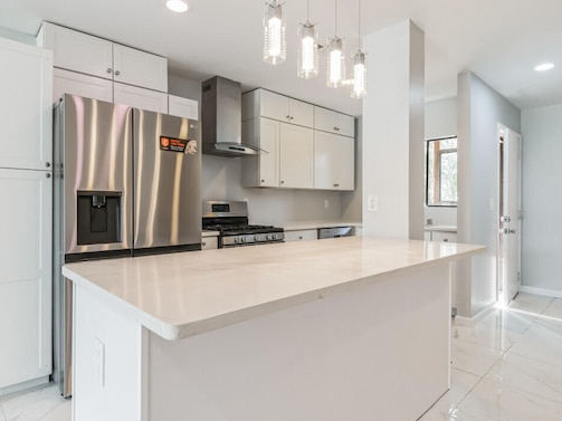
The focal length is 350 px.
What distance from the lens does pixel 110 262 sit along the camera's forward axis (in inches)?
50.3

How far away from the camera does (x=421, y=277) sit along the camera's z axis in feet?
6.23

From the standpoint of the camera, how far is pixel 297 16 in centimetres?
230

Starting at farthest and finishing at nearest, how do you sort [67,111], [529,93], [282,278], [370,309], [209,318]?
[529,93], [67,111], [370,309], [282,278], [209,318]

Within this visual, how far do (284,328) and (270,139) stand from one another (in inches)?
116

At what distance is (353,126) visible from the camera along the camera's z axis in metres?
5.15

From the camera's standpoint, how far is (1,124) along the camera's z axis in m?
2.05

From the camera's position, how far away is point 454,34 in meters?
2.58

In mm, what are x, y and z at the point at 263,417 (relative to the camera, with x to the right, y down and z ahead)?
(-60, 670, 1142)

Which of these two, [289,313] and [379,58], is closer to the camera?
[289,313]

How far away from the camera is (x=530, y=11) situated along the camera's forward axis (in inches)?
89.6

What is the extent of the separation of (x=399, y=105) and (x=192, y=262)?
184 centimetres

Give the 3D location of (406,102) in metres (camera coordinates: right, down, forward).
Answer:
(0.85, -0.74, 2.37)

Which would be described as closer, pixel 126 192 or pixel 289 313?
pixel 289 313

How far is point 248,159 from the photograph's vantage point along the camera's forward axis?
13.0ft

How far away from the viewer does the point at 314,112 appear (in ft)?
14.7

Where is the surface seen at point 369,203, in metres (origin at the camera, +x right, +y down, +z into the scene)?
(0.65, -0.05, 2.60)

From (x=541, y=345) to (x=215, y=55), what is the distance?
368 cm

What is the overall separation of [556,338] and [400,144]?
2368mm

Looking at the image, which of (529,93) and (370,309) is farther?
(529,93)

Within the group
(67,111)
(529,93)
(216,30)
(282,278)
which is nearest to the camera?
(282,278)

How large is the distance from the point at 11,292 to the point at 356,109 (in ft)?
14.0

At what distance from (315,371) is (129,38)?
2.60 metres
